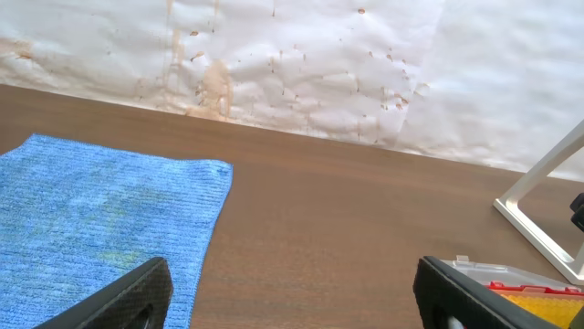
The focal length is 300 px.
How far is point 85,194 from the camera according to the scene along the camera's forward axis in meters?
0.338

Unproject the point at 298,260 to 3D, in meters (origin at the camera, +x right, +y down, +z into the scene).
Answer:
(0.015, 0.102, 0.321)

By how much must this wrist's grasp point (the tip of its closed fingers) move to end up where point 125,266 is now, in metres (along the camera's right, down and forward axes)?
(-0.146, 0.056, 0.172)

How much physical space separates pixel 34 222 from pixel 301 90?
1.447 feet

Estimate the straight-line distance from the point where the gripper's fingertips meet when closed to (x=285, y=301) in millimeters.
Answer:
199

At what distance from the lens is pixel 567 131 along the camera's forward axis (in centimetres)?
61.4

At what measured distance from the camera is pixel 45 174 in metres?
0.352

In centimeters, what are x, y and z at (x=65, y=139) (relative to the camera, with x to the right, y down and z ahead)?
(-31.9, -3.8, 42.6)

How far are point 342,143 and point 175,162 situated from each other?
1.083ft

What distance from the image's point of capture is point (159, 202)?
13.78 inches

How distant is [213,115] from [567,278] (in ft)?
1.948

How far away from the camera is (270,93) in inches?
22.39

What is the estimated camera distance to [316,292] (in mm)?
289

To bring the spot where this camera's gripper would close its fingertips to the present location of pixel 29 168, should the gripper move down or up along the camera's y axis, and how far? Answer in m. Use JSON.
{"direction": "up", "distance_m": 0.032}

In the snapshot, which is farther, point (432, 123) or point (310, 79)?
point (432, 123)

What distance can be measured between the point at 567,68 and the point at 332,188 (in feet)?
1.709

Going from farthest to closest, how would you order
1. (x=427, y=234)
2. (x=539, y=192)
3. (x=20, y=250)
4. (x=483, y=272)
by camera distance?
(x=539, y=192), (x=427, y=234), (x=483, y=272), (x=20, y=250)

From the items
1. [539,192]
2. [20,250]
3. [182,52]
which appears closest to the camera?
[20,250]

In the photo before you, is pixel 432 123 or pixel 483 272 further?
pixel 432 123

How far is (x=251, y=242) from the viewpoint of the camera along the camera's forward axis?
32.9 cm

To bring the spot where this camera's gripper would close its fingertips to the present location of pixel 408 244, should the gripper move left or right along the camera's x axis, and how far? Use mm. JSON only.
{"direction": "right", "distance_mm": 157}

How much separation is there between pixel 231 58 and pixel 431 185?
0.424 metres

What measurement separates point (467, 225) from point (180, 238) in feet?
1.323

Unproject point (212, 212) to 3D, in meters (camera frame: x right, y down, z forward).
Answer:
(-0.087, 0.056, 0.353)

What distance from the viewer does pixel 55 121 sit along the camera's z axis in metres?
0.465

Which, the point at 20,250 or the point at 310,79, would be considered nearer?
the point at 20,250

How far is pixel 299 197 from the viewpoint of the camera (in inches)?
16.48
